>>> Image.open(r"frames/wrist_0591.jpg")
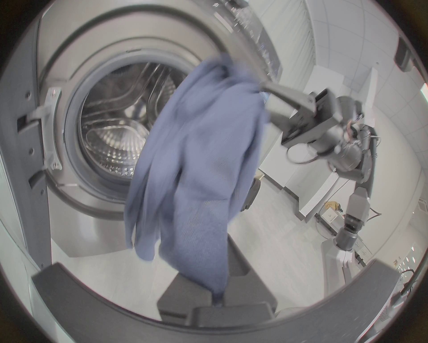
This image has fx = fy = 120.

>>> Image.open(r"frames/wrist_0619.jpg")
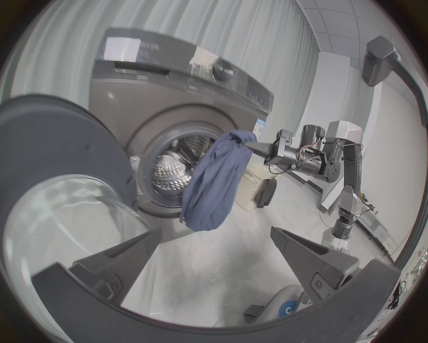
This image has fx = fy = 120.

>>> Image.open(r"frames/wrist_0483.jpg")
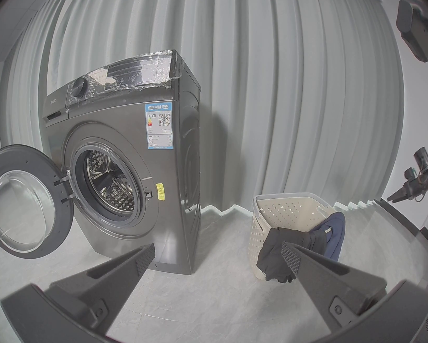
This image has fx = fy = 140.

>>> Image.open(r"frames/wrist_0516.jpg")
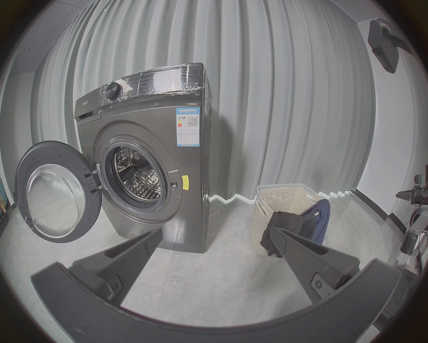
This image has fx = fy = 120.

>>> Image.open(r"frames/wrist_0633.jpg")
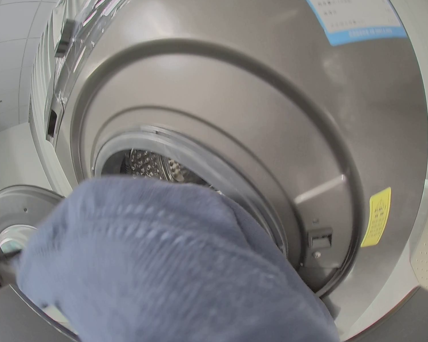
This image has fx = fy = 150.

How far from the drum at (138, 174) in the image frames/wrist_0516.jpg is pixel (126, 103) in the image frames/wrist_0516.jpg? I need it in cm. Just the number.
56.0
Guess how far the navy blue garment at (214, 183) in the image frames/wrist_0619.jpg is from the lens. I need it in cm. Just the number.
27.6
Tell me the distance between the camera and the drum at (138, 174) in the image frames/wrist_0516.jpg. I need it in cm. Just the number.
71.3
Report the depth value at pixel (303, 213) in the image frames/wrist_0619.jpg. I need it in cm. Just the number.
119.1
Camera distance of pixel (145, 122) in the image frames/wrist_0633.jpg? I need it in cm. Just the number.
12.7
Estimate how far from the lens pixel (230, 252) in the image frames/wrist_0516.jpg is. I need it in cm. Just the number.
59.4
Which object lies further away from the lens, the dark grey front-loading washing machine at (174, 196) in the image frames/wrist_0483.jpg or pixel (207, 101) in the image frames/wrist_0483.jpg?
pixel (207, 101) in the image frames/wrist_0483.jpg
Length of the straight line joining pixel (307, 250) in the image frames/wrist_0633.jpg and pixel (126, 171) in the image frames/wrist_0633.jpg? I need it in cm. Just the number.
29.8
